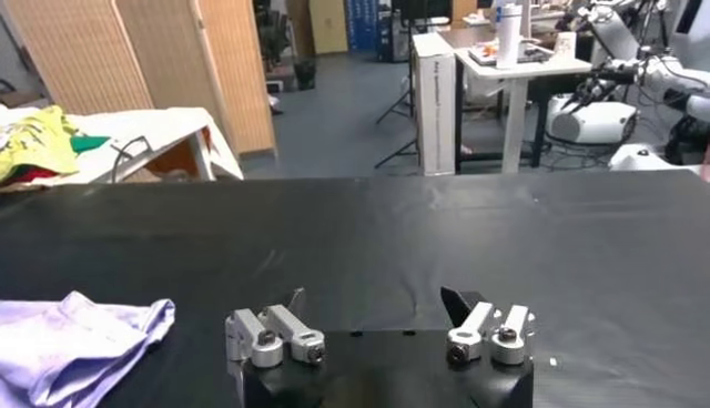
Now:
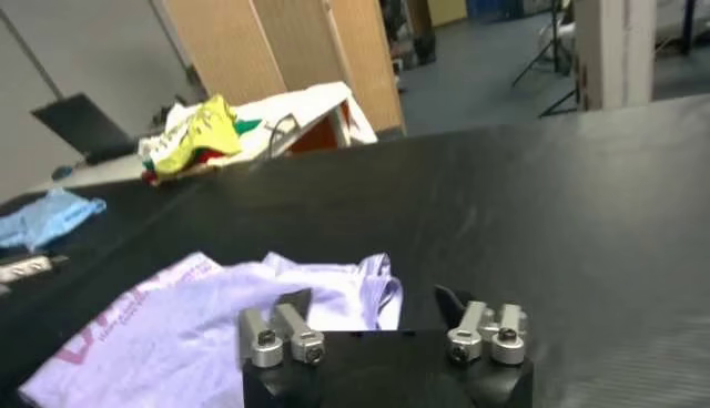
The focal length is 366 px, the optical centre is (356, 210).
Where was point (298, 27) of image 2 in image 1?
[168, 36]
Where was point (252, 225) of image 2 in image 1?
[76, 256]
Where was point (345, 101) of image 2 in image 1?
[206, 127]
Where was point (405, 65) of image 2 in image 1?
[285, 87]
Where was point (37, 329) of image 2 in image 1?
out of view
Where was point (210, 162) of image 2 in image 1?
[36, 181]
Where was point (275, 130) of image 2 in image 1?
[122, 152]
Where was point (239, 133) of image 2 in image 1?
[77, 151]
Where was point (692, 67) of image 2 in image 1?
[502, 129]
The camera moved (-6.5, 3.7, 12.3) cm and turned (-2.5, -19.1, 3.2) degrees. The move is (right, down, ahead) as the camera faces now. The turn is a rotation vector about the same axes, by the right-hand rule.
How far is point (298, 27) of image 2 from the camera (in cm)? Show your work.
Same point in image 1: (168, 36)
Lens distortion: small
With the camera's turn undone = (168, 36) rotated by (2.5, 19.1, -3.2) degrees = (293, 43)
Disparity in y = 43 - 27 = 16 px
Pixels from centre = 43 - 210 = -167 px
Depth = (focal length * move down - pixels from centre * move ahead) / disparity = (366 * 3.7 - (-167) * 12.3) / 16 = (1354.2 - (-2054.1)) / 16 = 3408.3 / 16 = 213.0 cm
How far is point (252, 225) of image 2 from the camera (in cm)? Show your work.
Same point in image 1: (76, 256)
Lens distortion: small
With the camera's turn undone = (76, 256) rotated by (2.5, 19.1, -3.2) degrees = (238, 243)
Disparity in y = 243 - 225 = 18 px
Pixels from centre = 243 - 210 = 33 px
Depth = (focal length * move down - pixels from centre * move ahead) / disparity = (366 * 3.7 - 33 * 12.3) / 18 = (1354.2 - 405.9) / 18 = 948.3 / 18 = 52.7 cm
